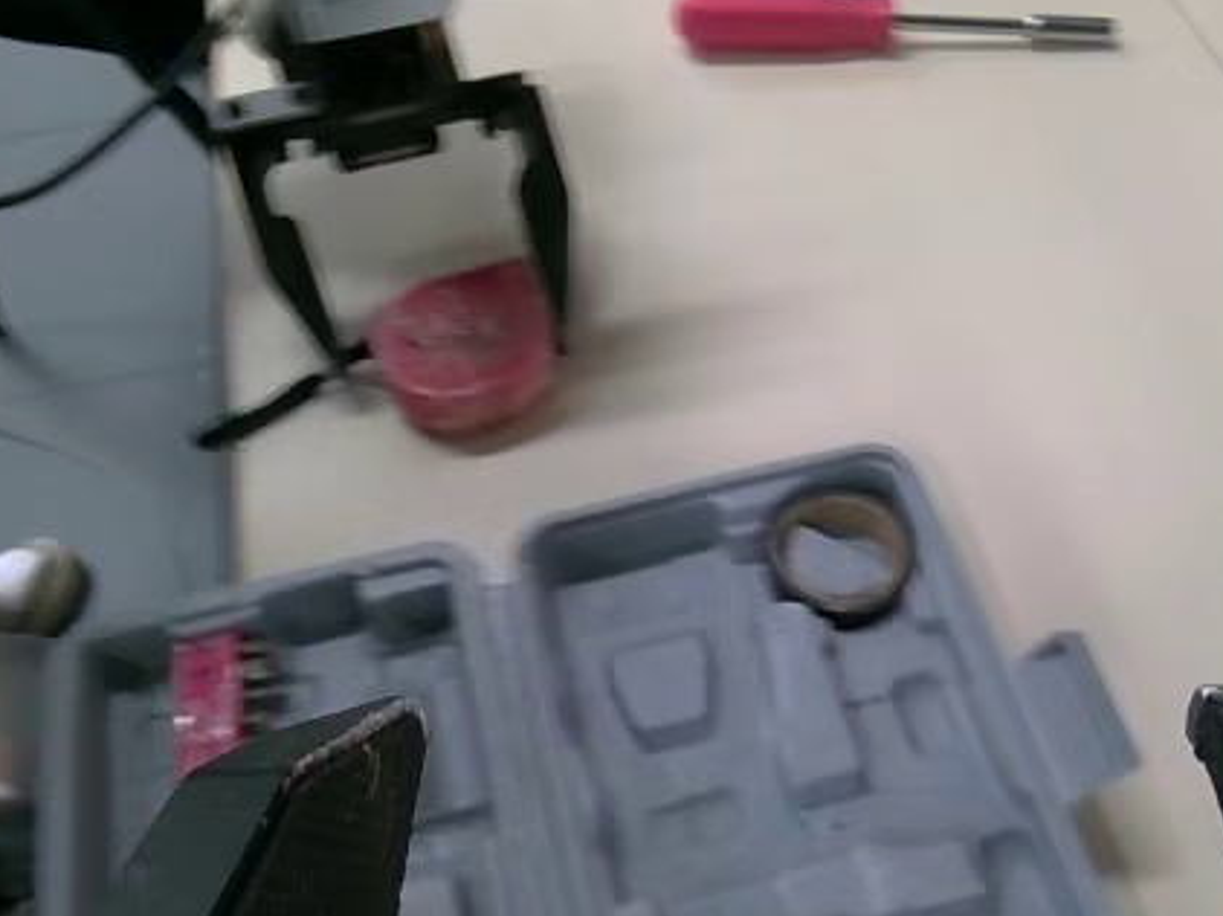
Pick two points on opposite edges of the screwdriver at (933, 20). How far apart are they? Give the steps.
Actual span ≈ 17.1 cm
Opposite edges: (673, 20), (1111, 20)
Span in pixels = 1111 − 673 = 438 px
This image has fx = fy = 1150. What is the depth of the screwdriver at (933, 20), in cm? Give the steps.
Distance = focal length × actual span / span in pixels = 1150 × 17.1 / 438 = 44.9 cm
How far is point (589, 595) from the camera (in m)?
0.324
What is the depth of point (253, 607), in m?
0.315
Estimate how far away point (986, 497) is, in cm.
34.2
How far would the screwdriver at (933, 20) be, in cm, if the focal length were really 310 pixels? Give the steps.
Distance = focal length × actual span / span in pixels = 310 × 17.1 / 438 = 12.1 cm
